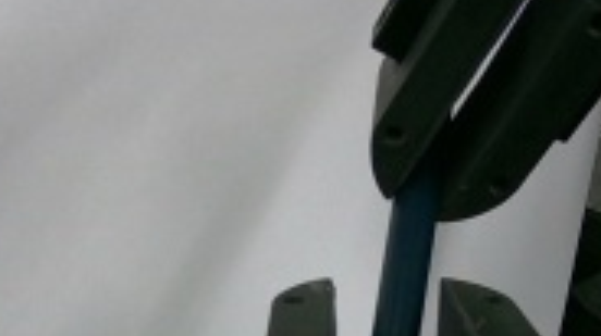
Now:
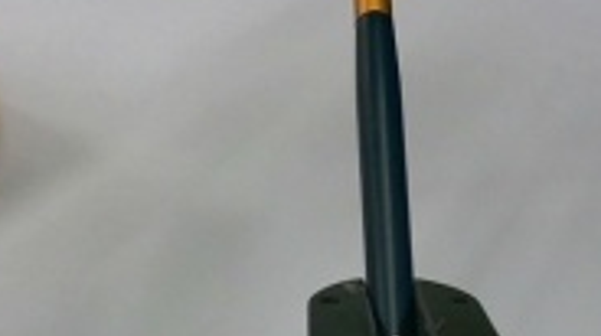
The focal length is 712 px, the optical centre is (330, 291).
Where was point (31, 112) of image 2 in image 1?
out of view
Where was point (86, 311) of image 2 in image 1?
out of view
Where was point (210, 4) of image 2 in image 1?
out of view
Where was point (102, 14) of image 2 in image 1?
out of view
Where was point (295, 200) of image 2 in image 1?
[31, 3]
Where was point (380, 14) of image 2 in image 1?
moved
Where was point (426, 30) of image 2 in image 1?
out of view
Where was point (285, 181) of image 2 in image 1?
out of view
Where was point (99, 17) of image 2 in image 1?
out of view
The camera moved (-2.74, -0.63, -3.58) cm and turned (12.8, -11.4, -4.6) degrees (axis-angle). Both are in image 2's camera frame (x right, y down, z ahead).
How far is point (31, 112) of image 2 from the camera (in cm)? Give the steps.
In image 1: out of view, so can't triangulate
Depth by eye ~ 30.5 cm
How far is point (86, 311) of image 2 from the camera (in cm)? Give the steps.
In image 1: out of view, so can't triangulate
Depth by eye ~ 23.7 cm
